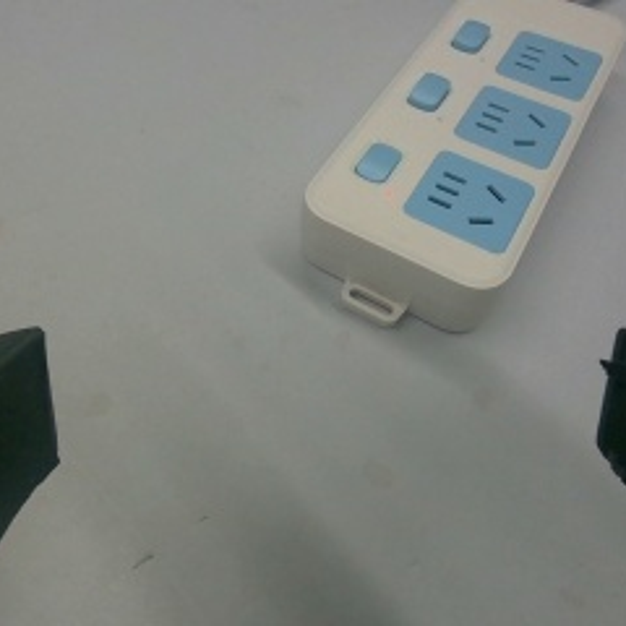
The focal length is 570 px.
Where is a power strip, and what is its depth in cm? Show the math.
Position in the image: (452, 168)
Edges: (371, 107), (549, 196)
Span in the image = sqrt((549 - 371)**2 + (196 - 107)**2) = 199 px
Physical span ~ 6.9 cm
Distance from the camera = focal length * physical span / span in the image = 570 * 6.9 / 199 = 19.8 cm
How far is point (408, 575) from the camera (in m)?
0.152
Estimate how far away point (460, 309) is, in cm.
17.7
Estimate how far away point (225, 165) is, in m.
0.232
